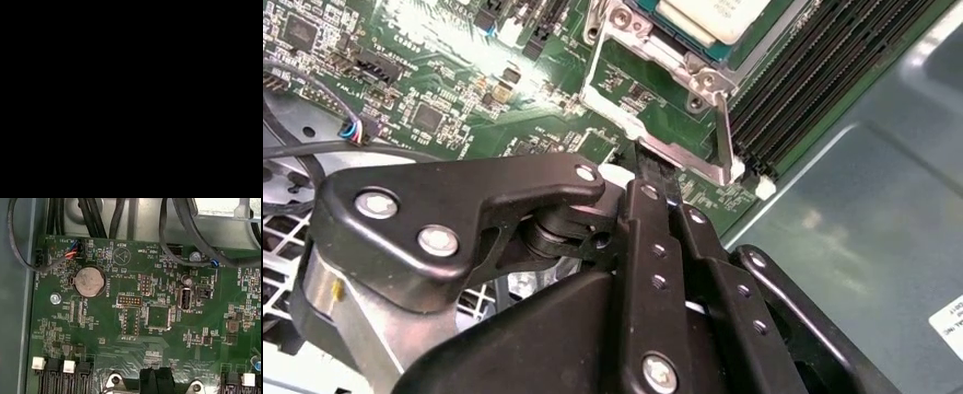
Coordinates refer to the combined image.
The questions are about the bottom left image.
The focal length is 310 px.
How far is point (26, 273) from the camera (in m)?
0.21
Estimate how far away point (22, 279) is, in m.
0.20
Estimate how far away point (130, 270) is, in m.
0.21
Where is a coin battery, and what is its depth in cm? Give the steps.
Pixel: (88, 282)
Opposite edges: (78, 293), (101, 269)
Apparent size = √((101 - 78)² + (293 - 269)²) = 33 px
Real size ≈ 2.2 cm
Depth = focal length · real size / apparent size = 310 · 2.2 / 33 = 20.7 cm
